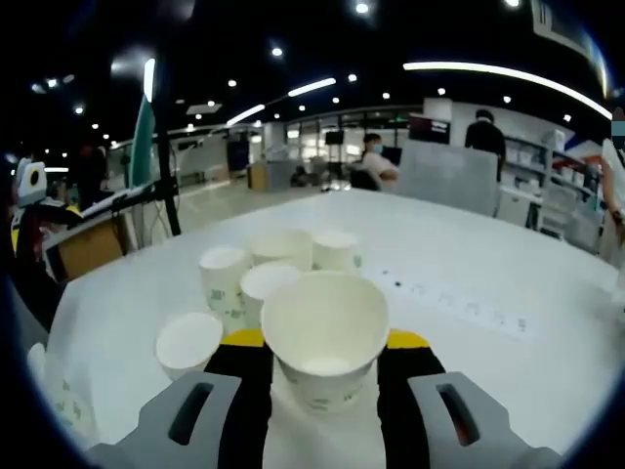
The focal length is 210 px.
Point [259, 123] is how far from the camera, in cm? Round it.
510 centimeters.
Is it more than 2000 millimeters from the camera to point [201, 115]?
Yes.
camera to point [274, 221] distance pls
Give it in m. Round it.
0.54 meters.
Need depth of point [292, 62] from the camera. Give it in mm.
2758 millimeters.
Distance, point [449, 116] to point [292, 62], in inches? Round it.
138 inches.
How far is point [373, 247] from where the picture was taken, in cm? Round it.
39 centimeters.
